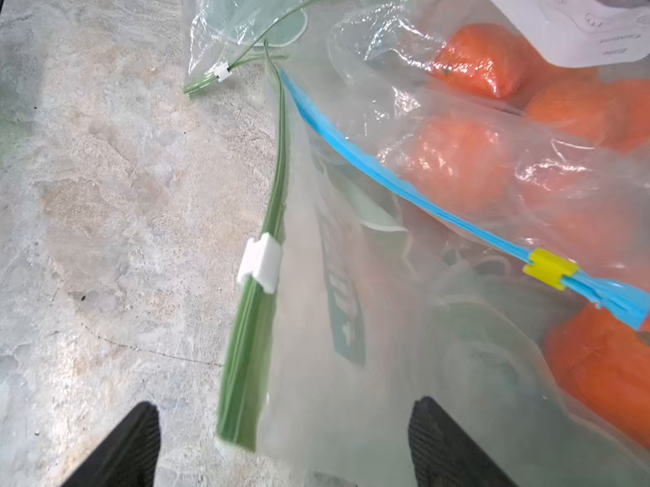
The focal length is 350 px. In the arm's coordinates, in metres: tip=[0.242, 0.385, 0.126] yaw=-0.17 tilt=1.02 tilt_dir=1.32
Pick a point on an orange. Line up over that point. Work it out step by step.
Orange: at (480, 64)
Where the gripper would land: (254, 435)
Offset right in the image ≈ 0.125 m
Offset up in the image ≈ 0.181 m
Image right, in the arm's axes = (cos(yaw), sin(yaw)) = (cos(-0.17), sin(-0.17)) = (0.986, -0.169)
Image up, in the arm's axes = (-sin(yaw), cos(yaw)) = (0.169, 0.986)
Move = offset right × image right + offset up × image up = 0.125 × (0.986, -0.169) + 0.181 × (0.169, 0.986) = (0.154, 0.157) m
Target = tip + move = (0.242, 0.385) + (0.154, 0.157) = (0.396, 0.542) m
Distance to move = √(0.154² + 0.157²) = 0.220 m
Lined up already (within 0.02 m)? 0.220 ≥ 0.02, so no
